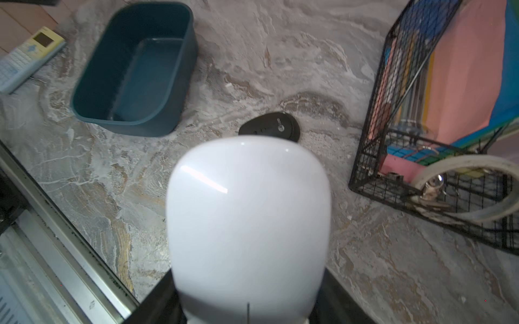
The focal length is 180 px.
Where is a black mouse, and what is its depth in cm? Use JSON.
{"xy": [274, 124], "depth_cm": 27.6}
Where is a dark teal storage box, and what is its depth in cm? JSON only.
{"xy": [132, 85], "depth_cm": 36.5}
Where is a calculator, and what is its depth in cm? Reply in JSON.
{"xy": [40, 49], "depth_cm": 41.2}
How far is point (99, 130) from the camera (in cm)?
34.0
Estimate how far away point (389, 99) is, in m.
0.274
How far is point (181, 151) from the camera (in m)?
0.310
